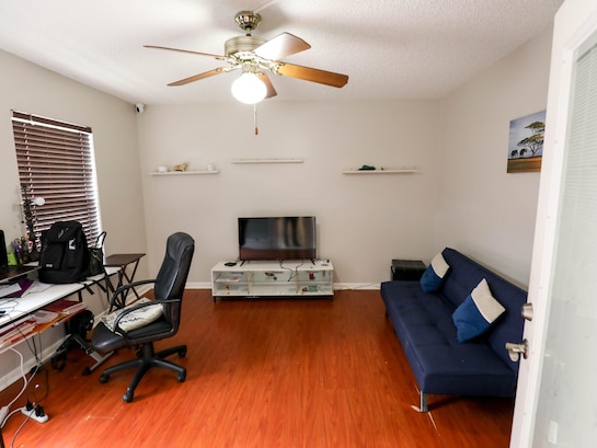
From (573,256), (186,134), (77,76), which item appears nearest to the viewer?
(573,256)

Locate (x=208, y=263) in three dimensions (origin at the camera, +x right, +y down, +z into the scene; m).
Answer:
(-1.26, 0.55, 4.08)

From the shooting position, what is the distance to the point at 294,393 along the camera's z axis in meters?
2.10

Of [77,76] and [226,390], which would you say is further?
[77,76]

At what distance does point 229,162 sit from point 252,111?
0.73 meters

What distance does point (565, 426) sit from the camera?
858mm

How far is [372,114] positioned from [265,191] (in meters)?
1.71

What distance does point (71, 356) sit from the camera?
256 cm

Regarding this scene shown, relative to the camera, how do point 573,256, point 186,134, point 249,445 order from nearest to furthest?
point 573,256 → point 249,445 → point 186,134

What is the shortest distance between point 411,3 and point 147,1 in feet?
4.92

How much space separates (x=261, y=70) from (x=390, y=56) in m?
1.07

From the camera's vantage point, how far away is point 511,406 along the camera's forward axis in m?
1.97

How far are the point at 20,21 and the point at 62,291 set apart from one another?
1776mm

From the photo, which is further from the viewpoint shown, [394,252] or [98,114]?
[394,252]

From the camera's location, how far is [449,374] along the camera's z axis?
1757mm

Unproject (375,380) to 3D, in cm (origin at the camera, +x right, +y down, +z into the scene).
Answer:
(59, 119, 222)

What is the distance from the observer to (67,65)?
96.2 inches

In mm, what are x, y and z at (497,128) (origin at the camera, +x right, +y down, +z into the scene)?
(1737, -831, 2535)

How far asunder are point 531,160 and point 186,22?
2544 mm

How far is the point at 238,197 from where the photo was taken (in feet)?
12.9

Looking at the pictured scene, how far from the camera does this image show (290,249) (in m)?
3.85

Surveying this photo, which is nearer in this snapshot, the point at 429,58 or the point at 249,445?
the point at 249,445

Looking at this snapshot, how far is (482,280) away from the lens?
7.23ft
